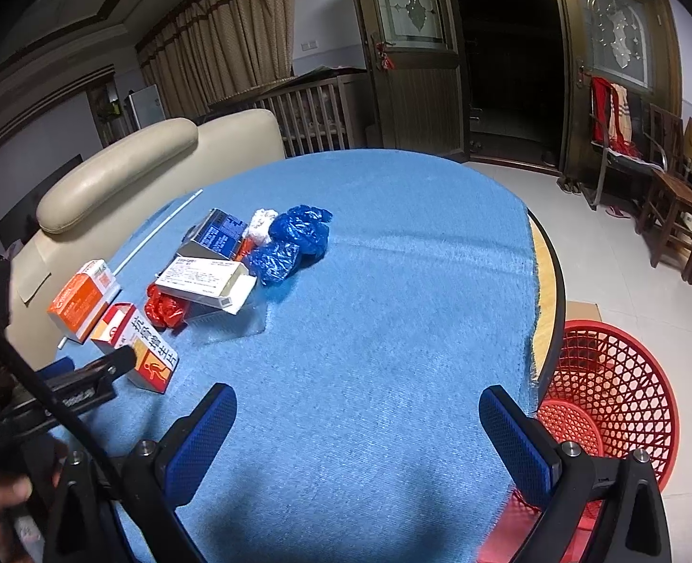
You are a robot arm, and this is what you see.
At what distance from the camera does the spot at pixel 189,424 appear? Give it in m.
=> Around 0.072 metres.
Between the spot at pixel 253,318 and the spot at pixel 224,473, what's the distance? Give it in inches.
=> I get 6.3 inches.
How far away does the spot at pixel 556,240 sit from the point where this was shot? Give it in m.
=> It's roughly 1.276 metres from the lens.
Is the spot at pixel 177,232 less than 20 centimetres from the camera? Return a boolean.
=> false
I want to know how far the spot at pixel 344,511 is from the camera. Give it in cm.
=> Depth: 14.1 centimetres.
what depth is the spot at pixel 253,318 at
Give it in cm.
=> Estimated at 29.1 centimetres.
